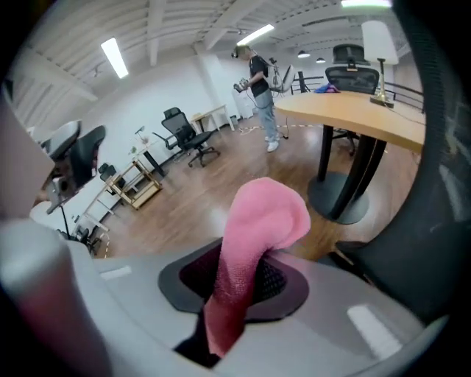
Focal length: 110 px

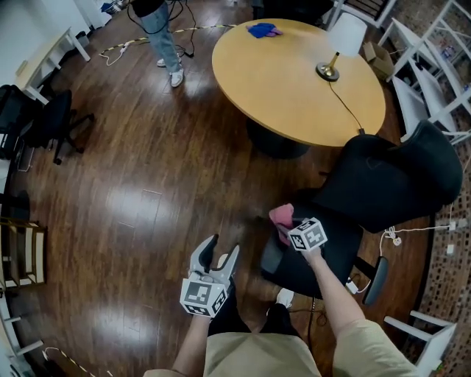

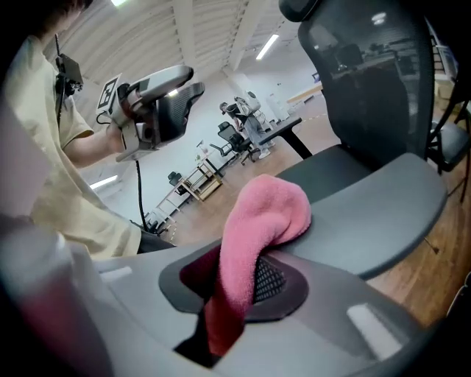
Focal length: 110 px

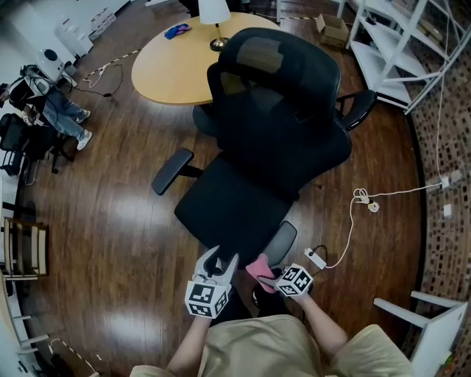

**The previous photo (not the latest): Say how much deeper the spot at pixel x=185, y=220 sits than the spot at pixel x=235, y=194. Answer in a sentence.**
From the viewpoint, the spot at pixel x=185, y=220 is farther than the spot at pixel x=235, y=194 by approximately 0.71 m.

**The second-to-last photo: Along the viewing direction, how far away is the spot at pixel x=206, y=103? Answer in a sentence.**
Relative to the camera, the spot at pixel x=206, y=103 sits at a depth of 3.27 m.

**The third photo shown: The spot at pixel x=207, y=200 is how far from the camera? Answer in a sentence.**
The z-distance from the camera to the spot at pixel x=207, y=200 is 2.58 m.

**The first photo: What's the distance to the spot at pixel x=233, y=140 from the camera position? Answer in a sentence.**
From where the picture was taken, the spot at pixel x=233, y=140 is about 2.35 m away.

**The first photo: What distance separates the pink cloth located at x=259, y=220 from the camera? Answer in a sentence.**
The pink cloth located at x=259, y=220 appears at a camera distance of 0.08 m.

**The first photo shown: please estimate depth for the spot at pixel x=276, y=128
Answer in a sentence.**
The camera depth at the spot at pixel x=276, y=128 is 1.44 m.

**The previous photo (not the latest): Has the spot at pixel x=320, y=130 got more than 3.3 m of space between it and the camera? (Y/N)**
N

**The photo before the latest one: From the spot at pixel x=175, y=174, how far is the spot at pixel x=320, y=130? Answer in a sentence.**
The real-world distance between the spot at pixel x=175, y=174 and the spot at pixel x=320, y=130 is approximately 4.32 m.

